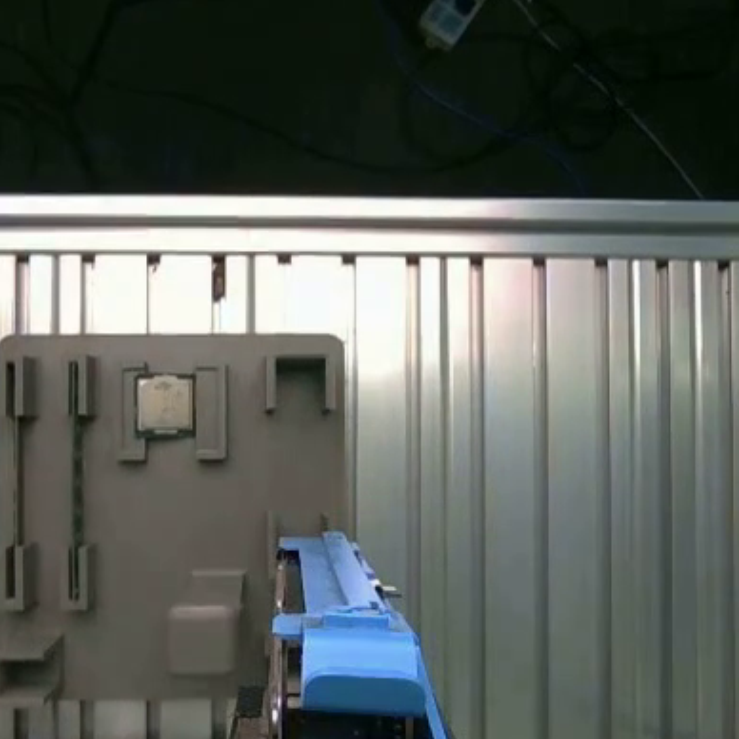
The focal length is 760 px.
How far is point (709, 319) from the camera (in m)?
0.476
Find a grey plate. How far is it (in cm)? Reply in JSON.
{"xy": [119, 553], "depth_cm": 44.8}
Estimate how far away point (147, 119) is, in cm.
130.6
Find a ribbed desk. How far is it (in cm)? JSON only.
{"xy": [604, 496], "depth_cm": 47.2}
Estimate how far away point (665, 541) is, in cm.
47.2
